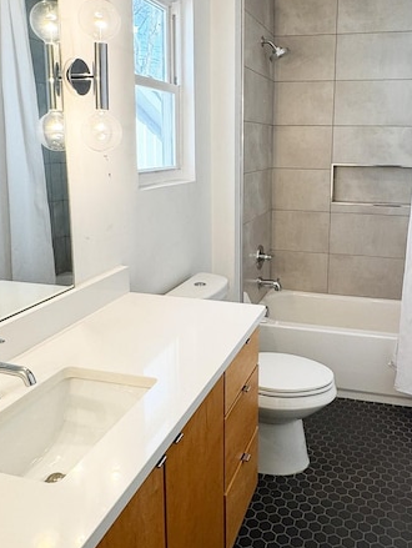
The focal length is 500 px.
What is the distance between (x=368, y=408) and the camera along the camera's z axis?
2.70 meters

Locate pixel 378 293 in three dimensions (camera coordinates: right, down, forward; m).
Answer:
(1.16, 0.13, 3.28)

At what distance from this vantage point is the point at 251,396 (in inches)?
70.1

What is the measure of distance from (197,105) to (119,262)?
36.8 inches

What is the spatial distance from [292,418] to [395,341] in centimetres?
86

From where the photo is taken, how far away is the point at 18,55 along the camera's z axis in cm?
133

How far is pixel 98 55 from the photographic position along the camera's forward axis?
149 centimetres

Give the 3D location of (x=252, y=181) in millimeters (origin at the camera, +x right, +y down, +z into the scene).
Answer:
(281, -548, 2907)

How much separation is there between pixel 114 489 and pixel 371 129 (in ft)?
9.22

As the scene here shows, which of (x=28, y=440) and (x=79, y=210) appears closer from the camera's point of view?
(x=28, y=440)

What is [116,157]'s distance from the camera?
1.78 meters

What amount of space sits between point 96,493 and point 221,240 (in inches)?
74.0

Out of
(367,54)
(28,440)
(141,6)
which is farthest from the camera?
(367,54)

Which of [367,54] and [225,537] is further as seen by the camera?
[367,54]

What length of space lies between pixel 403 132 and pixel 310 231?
0.88 metres

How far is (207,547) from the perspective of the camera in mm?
1450

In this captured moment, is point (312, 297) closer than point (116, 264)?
No

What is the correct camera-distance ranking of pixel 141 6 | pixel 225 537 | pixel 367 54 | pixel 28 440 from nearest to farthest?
pixel 28 440 → pixel 225 537 → pixel 141 6 → pixel 367 54

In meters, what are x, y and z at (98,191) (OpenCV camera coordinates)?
(-0.35, -0.28, 1.70)

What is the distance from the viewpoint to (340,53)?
9.96 feet

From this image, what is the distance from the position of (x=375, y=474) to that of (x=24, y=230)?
5.68 feet

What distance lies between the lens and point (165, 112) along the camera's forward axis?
7.57ft

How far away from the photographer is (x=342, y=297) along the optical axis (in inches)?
131
